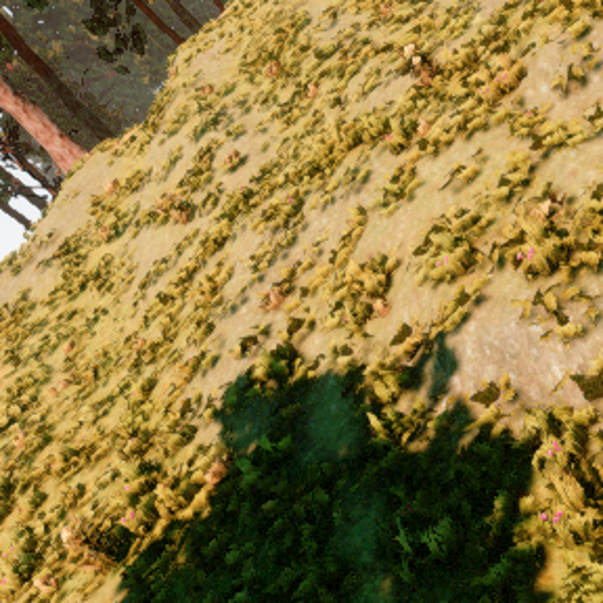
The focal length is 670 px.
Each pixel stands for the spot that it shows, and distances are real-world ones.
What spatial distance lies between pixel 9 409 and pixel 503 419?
38.9 feet

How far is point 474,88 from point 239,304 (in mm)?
5196

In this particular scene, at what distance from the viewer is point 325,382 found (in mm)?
8838

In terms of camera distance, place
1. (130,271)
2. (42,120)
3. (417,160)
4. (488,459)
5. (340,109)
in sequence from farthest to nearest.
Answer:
(42,120)
(130,271)
(340,109)
(417,160)
(488,459)

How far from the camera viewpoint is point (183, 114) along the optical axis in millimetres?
18875

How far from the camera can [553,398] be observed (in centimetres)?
625

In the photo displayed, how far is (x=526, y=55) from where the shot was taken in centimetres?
950

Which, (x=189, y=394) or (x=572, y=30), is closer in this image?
(x=572, y=30)

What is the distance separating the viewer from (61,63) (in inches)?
3082

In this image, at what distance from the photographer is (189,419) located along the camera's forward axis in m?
10.7

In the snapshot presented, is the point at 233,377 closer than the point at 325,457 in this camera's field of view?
No

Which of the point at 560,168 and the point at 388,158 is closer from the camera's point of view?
the point at 560,168

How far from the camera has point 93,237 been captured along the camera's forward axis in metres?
19.2

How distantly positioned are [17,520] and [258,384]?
18.5ft

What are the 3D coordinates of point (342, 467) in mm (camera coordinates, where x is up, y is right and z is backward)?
(-1896, 496, -7557)

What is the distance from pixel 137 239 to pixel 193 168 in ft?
7.58

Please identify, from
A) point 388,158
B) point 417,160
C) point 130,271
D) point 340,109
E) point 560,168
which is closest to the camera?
point 560,168

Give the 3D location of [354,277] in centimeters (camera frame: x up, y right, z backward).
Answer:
(32, 78, -920)

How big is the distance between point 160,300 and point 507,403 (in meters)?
9.71

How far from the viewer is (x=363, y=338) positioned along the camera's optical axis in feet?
28.6

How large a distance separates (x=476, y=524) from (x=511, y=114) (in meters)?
5.86

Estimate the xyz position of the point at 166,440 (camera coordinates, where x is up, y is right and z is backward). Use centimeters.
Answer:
(-211, -195, -1045)

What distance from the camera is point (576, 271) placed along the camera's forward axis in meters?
6.80
